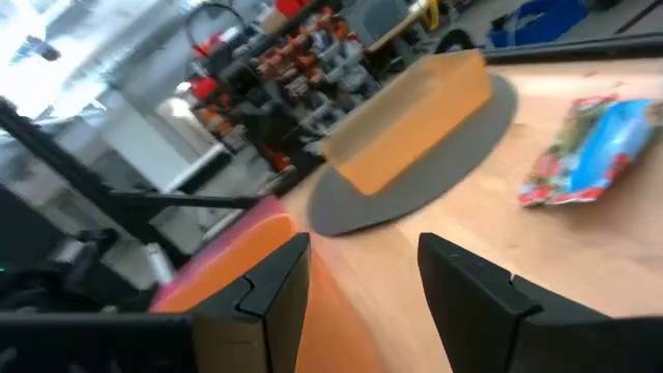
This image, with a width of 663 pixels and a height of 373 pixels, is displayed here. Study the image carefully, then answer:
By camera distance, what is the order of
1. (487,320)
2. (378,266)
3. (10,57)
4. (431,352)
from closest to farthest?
(487,320), (431,352), (378,266), (10,57)

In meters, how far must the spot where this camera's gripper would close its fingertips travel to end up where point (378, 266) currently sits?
0.259

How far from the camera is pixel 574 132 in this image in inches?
11.48

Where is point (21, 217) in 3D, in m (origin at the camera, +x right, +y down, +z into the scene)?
(-1.924, 0.176, 2.032)

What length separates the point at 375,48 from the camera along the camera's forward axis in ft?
7.221

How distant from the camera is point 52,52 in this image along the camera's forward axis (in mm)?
3266

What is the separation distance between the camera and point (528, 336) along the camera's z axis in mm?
56

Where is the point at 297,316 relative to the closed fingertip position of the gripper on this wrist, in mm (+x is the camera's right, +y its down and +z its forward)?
(-19, 14, -26)

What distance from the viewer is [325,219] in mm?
519

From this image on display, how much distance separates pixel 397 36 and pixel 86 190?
2.069 metres

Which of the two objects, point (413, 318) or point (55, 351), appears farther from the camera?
point (413, 318)

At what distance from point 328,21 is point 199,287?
2173mm

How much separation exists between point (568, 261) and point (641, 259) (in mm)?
39

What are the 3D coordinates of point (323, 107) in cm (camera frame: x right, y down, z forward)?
(-6.5, -58.2, 239.0)

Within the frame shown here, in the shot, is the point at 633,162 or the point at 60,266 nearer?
the point at 633,162

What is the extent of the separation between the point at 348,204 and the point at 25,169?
3.635 meters

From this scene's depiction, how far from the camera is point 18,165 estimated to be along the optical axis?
287.0cm

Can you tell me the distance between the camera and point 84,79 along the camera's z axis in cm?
343.6

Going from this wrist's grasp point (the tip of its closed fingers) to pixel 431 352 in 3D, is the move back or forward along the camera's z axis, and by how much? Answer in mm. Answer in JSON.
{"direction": "forward", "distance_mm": 137}

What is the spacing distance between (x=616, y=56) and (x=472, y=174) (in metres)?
0.201

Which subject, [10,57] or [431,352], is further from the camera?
[10,57]

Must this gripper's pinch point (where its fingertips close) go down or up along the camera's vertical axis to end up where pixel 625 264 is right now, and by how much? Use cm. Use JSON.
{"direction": "down", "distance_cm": 3.0}

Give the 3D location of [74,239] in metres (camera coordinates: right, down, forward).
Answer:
(-0.685, 0.136, 0.871)

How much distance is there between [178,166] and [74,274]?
3.632 m

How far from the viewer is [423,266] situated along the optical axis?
0.332 ft

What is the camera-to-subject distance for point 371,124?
63.0 centimetres

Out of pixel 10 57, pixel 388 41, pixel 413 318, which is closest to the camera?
pixel 413 318
